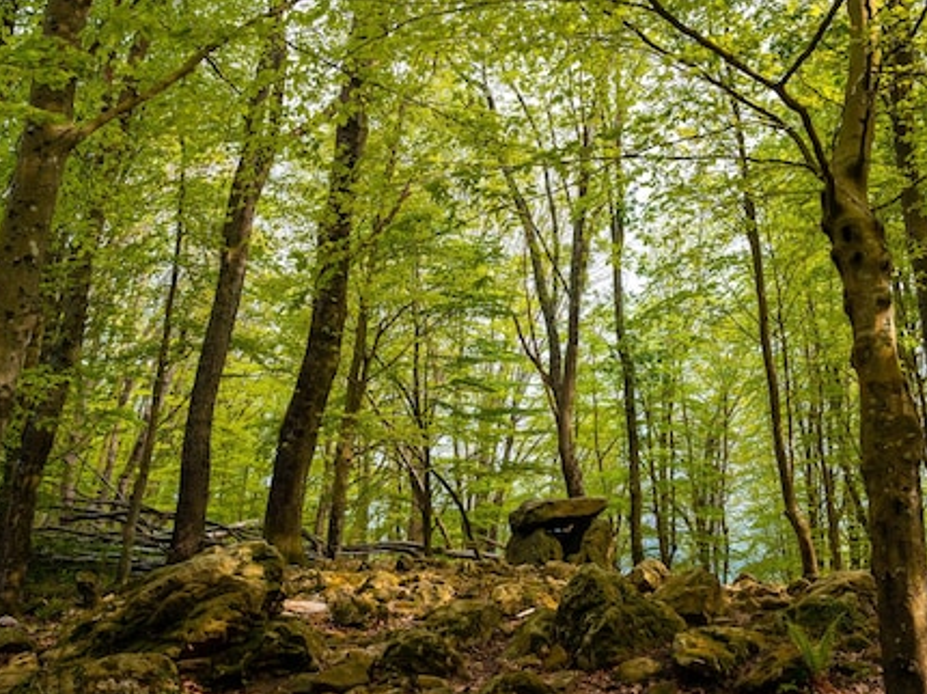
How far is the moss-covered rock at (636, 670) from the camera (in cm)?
564.5
